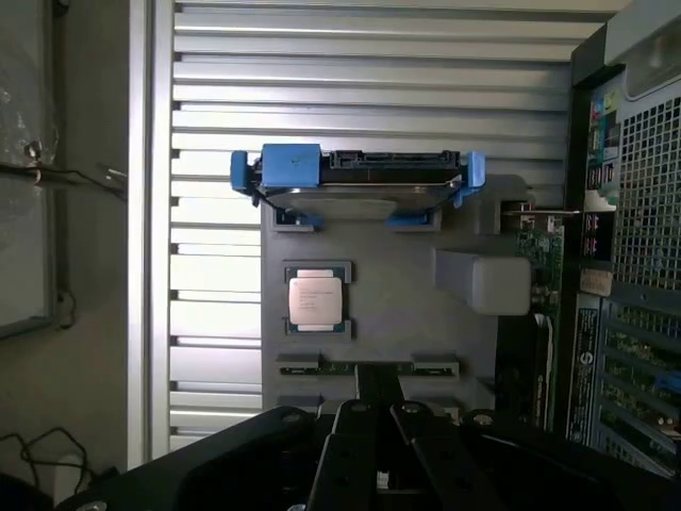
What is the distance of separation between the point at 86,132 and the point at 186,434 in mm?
1098

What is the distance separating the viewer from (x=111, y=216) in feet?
3.878

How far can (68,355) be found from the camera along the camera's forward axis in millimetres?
1209

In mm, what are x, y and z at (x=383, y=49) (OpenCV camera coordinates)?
(36, -173, 342)

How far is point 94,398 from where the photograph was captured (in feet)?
3.983

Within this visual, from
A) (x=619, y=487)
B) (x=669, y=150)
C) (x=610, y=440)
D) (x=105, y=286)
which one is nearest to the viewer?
(x=619, y=487)

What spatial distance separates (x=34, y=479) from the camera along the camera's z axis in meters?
1.231

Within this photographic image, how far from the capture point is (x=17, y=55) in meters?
1.036

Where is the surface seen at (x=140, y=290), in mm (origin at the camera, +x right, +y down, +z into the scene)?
(-169, 25, 354)

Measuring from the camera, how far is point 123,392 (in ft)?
3.973

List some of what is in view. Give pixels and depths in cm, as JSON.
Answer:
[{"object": "cpu", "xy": [315, 297], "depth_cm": 33.4}, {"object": "upright silver hard drive", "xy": [355, 181], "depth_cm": 19.5}, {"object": "grey holder", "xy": [404, 319], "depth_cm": 34.5}]

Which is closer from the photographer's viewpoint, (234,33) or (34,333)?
(234,33)

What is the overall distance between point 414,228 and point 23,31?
126.2 centimetres

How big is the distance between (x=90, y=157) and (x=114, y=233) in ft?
0.720

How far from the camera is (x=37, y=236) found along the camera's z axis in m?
1.097

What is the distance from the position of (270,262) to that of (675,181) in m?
0.275

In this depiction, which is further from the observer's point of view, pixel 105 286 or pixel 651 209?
pixel 105 286

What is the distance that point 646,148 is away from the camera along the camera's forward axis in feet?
0.847
